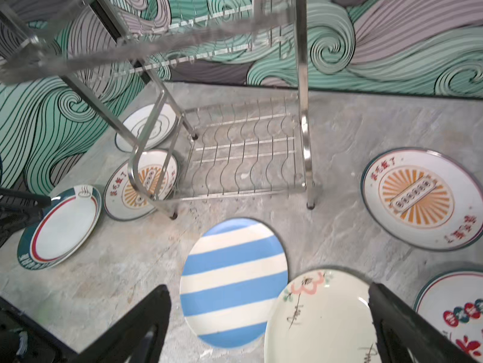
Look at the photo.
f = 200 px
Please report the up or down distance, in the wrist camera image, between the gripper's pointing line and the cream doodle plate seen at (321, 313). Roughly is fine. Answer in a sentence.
To bring the jaws onto the cream doodle plate seen at (321, 313) vertically in the wrist view, the gripper should travel 24 cm down.
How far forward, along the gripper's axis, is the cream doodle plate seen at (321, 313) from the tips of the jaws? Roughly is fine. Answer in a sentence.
Along where the gripper points, the separation between its tips and the cream doodle plate seen at (321, 313) is 14 cm.
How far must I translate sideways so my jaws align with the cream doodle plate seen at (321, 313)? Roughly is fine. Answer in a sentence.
Seen from the wrist camera, the cream doodle plate seen at (321, 313) is offset from the fingertips by 9 cm right.
